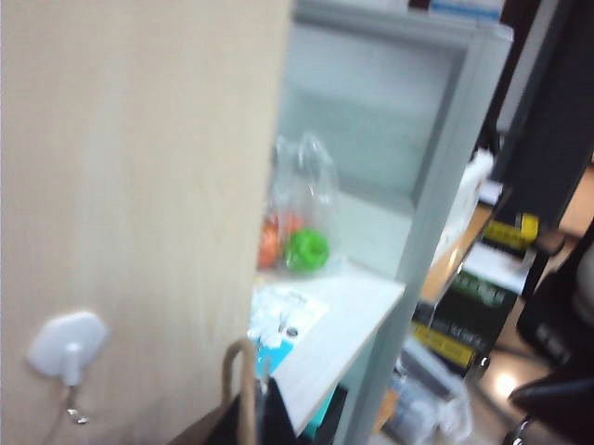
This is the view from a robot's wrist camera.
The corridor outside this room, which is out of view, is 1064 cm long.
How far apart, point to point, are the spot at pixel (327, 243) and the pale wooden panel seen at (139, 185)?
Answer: Just about 0.567 metres.
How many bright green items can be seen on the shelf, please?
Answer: Just one.
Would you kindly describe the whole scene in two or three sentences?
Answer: A pale wood-coloured panel with a small white hook fills the left side of this tilted, blurry photo. Next to it is a light grey shelf unit holding a clear bag with red and green items. Black boxes with yellow parts and other clutter can be seen on the right.
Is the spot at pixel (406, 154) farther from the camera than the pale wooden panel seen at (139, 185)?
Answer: Yes
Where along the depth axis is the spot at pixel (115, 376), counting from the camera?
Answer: Around 0.215 metres.
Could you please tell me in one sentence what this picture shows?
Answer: It is a blurry view of a pale wooden panel beside a light grey shelf unit that holds a clear plastic bag with red and green items inside.
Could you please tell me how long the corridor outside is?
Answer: 1064 cm.
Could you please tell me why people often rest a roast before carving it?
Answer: Resting helps the meat hold on to its juices when it is carved.
